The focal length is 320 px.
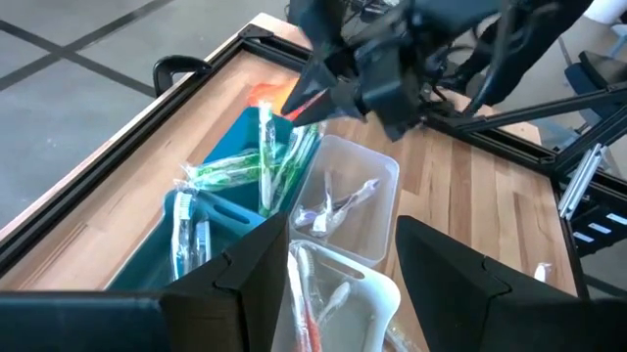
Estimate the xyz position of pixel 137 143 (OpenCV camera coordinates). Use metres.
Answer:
(-0.266, -0.053, 0.471)

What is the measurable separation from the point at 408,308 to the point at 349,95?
29.0 cm

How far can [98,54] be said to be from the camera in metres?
1.834

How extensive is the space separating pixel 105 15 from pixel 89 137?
114.2 centimetres

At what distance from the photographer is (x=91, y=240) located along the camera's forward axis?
377mm

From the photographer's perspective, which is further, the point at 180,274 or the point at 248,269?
the point at 180,274

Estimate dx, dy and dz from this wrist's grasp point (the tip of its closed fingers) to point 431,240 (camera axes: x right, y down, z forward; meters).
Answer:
(0.021, -0.003, -0.026)

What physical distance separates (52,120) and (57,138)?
0.125m

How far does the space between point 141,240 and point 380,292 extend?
297 millimetres

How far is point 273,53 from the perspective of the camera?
68.9cm

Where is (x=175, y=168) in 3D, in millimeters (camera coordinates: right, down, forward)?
(-206, -15, 468)

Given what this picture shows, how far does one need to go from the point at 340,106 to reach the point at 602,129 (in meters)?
0.560

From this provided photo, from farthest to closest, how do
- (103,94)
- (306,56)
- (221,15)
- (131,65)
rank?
(221,15) > (131,65) > (103,94) > (306,56)

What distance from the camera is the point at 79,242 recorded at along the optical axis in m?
0.372

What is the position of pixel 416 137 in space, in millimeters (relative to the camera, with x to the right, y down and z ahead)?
(209, -85, 652)

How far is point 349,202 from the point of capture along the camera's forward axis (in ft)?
1.487

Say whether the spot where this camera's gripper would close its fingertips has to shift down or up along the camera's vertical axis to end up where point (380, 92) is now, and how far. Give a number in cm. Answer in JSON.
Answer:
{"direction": "up", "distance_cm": 9.0}

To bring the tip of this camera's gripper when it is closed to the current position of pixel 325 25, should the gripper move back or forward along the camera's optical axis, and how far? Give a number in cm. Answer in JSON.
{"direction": "forward", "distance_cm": 15.3}

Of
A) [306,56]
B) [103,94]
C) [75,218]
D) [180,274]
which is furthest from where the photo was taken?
[103,94]

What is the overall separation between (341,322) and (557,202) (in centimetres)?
54.4

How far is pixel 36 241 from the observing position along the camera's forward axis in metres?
0.358

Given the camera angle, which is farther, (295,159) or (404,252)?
(295,159)

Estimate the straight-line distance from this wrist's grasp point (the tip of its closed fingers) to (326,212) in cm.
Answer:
28.8

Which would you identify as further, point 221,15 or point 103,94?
point 221,15

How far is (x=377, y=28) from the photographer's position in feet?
0.928

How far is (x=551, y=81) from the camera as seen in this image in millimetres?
2981

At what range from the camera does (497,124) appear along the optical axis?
0.635m
